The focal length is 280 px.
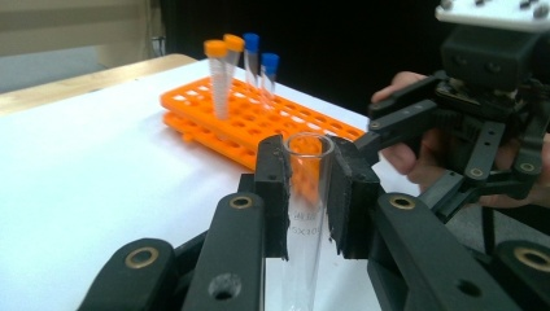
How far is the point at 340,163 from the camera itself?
0.291 feet

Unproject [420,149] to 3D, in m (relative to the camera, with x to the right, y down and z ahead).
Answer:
(0.116, -0.005, 0.223)

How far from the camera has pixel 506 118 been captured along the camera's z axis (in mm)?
166

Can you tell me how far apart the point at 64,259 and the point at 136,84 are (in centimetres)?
32.1

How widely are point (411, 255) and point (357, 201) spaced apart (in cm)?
2.6

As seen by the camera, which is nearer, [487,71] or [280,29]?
[487,71]

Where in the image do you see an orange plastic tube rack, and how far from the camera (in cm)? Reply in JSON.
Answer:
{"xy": [260, 127], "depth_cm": 32.4}

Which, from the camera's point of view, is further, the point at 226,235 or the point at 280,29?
the point at 280,29

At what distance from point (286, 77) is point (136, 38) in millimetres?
1044

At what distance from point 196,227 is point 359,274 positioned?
0.501ft

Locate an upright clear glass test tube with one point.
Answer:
(305, 214)

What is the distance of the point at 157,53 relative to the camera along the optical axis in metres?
1.79

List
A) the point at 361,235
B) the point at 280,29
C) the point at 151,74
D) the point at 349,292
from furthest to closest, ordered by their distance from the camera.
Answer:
the point at 280,29 > the point at 151,74 > the point at 349,292 > the point at 361,235

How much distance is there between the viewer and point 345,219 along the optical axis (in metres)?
0.08

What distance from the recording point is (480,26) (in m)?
0.17

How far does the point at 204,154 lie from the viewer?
13.51 inches

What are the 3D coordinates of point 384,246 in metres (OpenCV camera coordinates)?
(0.029, 0.024, 0.075)

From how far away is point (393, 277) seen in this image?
0.07 m

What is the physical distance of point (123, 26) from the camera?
5.188ft
